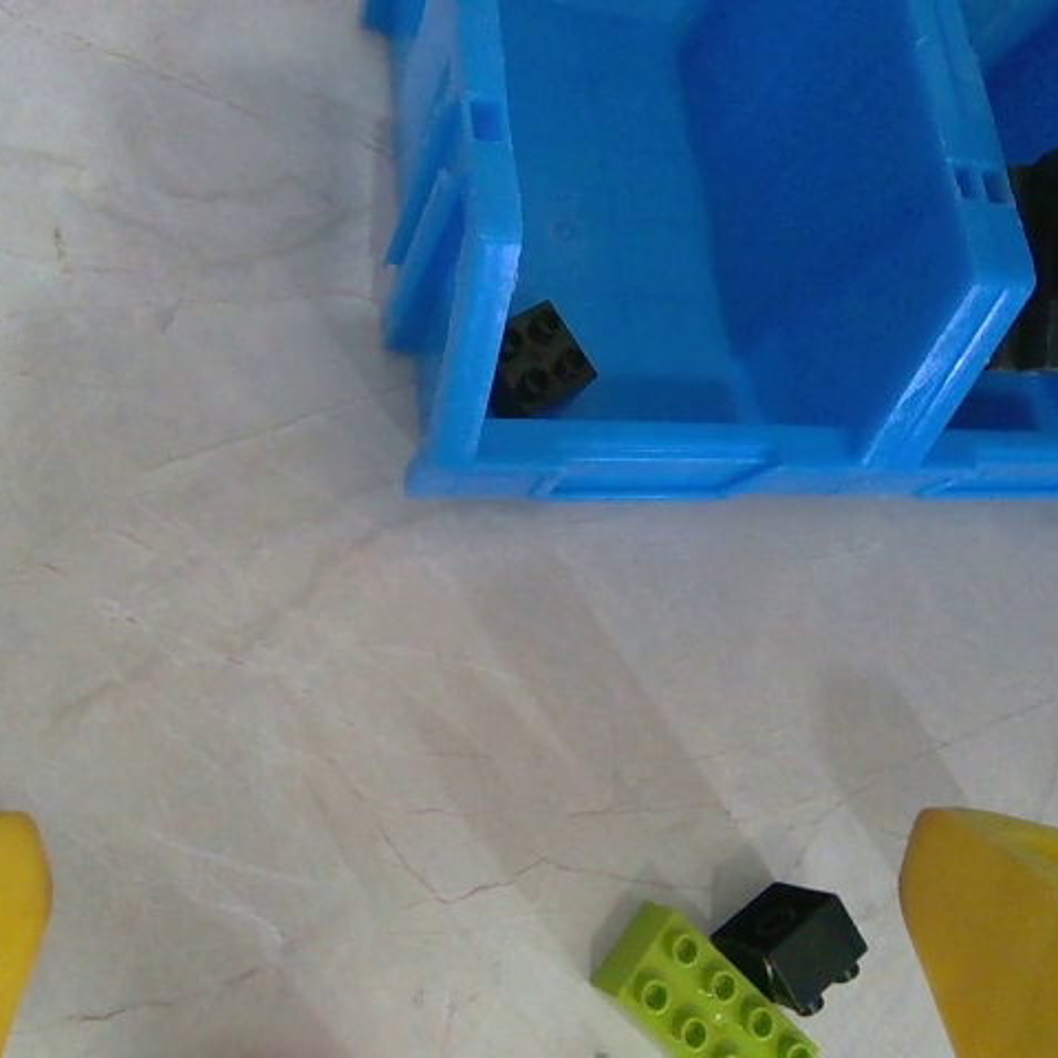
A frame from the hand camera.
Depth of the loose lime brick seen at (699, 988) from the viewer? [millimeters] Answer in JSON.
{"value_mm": 255}

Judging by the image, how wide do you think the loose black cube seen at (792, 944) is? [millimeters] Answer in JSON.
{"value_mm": 37}

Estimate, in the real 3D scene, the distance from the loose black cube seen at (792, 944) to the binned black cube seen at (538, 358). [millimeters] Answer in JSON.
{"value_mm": 199}

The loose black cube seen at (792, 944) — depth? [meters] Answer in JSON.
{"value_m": 0.255}

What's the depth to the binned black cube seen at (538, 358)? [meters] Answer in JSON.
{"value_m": 0.292}

